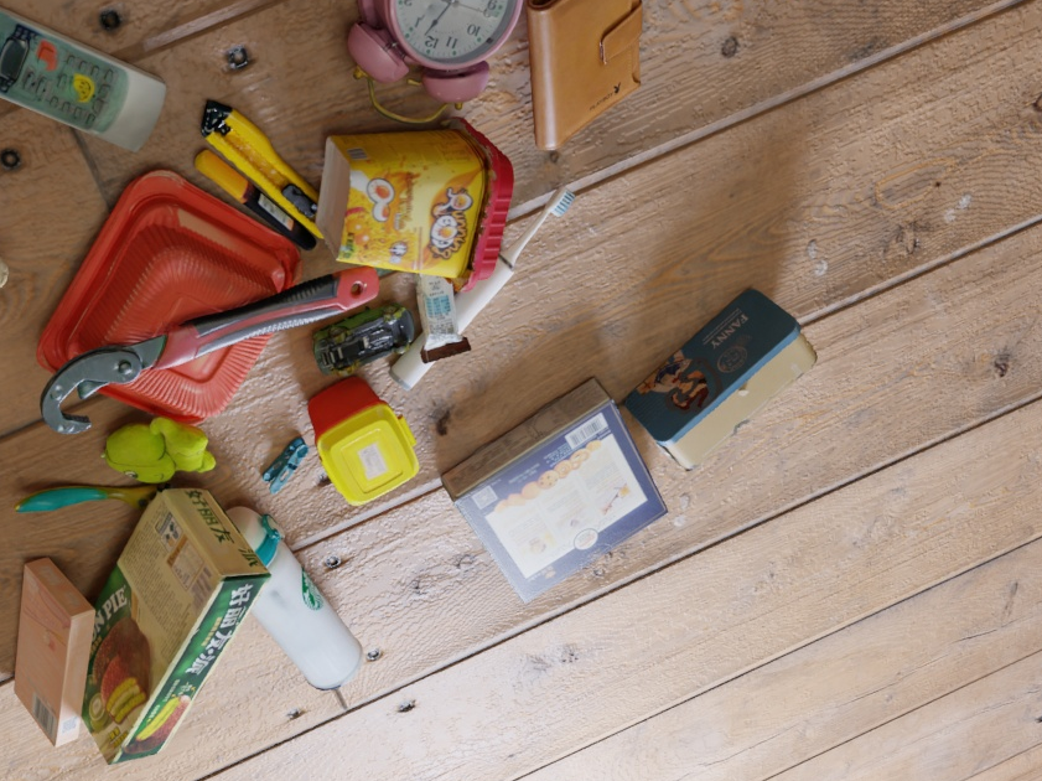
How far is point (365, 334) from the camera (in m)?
0.952
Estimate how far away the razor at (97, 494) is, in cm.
98.3
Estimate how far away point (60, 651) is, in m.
1.012
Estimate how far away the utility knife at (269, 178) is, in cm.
89.5
